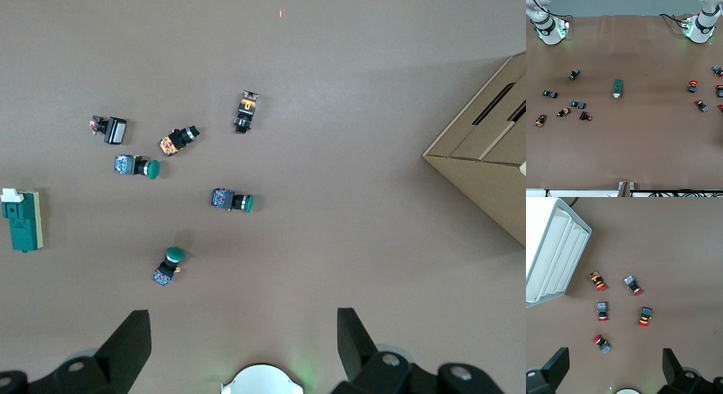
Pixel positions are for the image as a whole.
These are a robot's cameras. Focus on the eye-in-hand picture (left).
Between the spot at pixel (267, 149) and the cardboard box at (493, 164), the one lying at greater depth is the spot at pixel (267, 149).
Between the spot at pixel (507, 188) and the spot at pixel (258, 203), the one lying at greater depth is the spot at pixel (258, 203).
The distance of the cardboard box at (493, 164) from the spot at pixel (267, 149) is about 15 inches.
The estimated depth of the spot at pixel (68, 163) from the camera is 25 inches.
From the lens, the spot at pixel (292, 125) is about 25 inches away.
